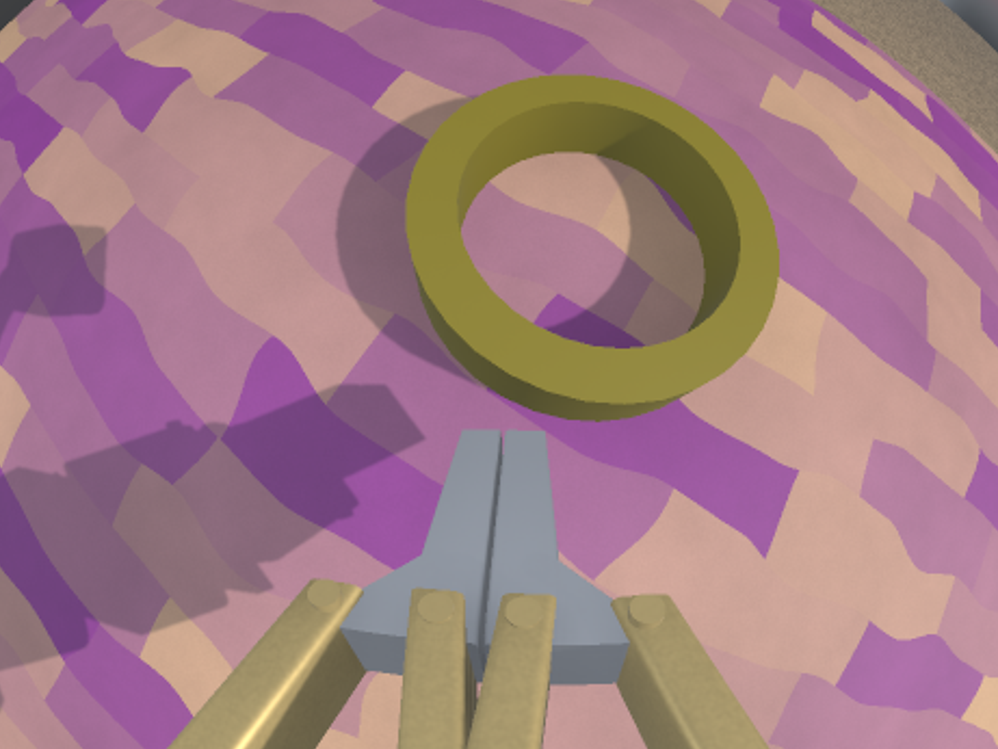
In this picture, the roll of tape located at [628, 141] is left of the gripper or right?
right
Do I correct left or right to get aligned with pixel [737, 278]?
right
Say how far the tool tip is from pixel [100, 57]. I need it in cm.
about 28.2 cm
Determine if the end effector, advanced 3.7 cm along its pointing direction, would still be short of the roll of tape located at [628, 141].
yes
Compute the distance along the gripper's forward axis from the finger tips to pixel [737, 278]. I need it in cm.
about 4.2 cm
